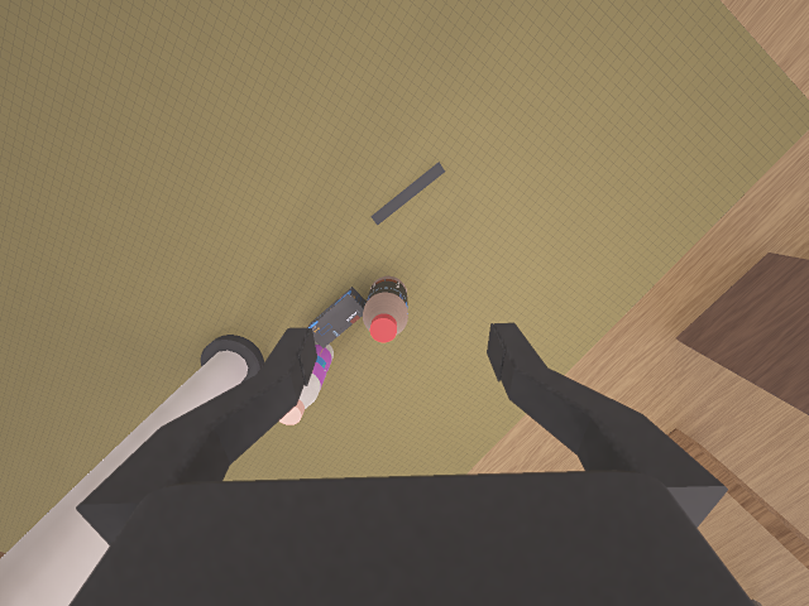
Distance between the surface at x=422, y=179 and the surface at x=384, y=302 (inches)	6.6 in
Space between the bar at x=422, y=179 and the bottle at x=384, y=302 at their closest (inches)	2.9 in
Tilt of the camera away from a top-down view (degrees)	21 deg
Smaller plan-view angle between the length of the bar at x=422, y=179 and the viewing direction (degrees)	53 deg
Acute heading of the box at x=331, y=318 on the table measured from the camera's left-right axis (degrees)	41 deg
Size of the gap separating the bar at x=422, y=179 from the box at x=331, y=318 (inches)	3.8 in
